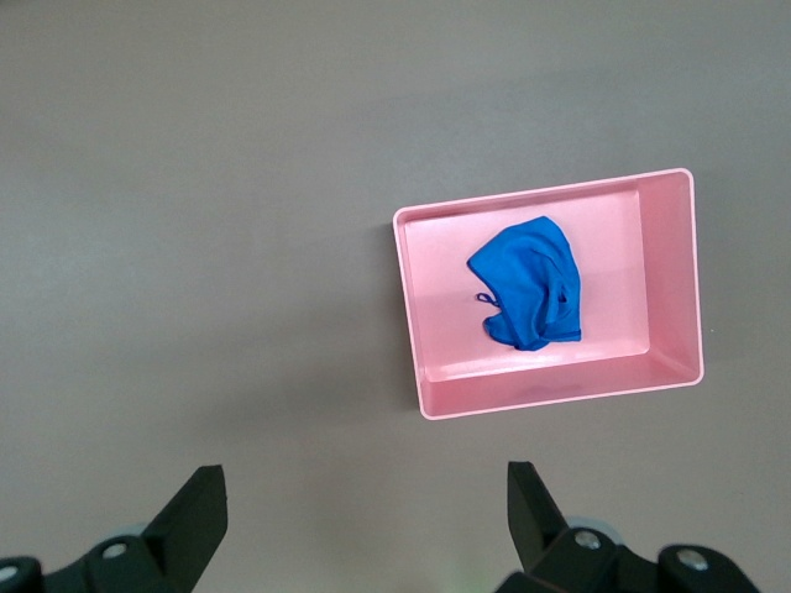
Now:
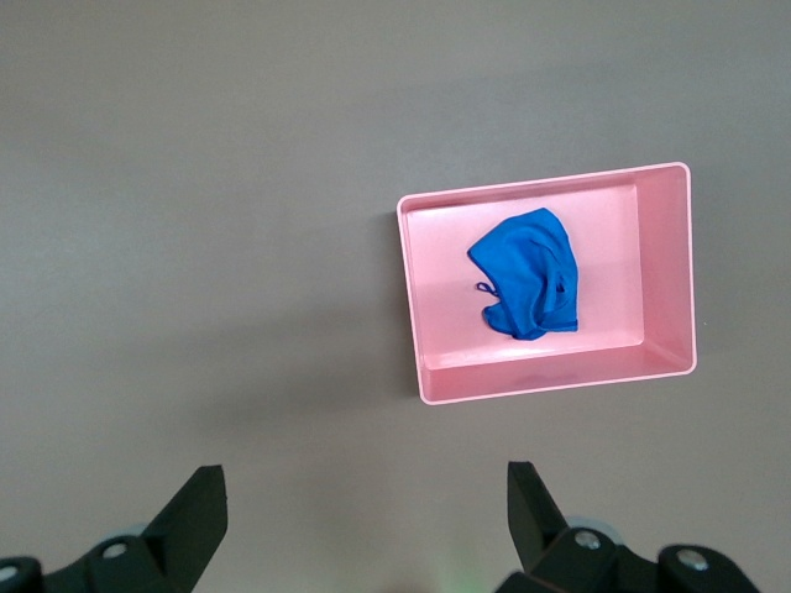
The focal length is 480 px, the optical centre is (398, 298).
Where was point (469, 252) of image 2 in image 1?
[468, 262]
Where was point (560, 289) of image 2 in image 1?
[562, 299]
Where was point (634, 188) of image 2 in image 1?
[636, 194]
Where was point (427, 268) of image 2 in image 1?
[425, 279]
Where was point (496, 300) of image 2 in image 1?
[497, 311]
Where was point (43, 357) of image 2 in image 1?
[41, 374]
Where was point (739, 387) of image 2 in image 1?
[749, 396]
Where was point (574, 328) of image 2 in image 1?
[577, 337]
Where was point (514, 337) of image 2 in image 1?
[516, 348]
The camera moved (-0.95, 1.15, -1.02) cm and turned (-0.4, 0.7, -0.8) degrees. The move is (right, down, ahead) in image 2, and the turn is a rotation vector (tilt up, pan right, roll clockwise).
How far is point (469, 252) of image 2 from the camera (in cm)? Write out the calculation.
Same point in image 1: (468, 262)
Lens distortion: small
With the camera's turn undone = (468, 262) rotated by (0.4, -0.7, 0.8) degrees = (463, 260)
Disparity in y = 260 - 252 = 8 px, too small to triangulate
Depth ≈ 62.4 cm
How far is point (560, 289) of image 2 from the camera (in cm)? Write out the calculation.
Same point in image 1: (562, 299)
Lens distortion: small
With the camera's turn undone = (562, 299) rotated by (0.4, -0.7, 0.8) degrees = (555, 298)
Disparity in y = 298 - 289 = 9 px, too small to triangulate
Depth ≈ 60.3 cm
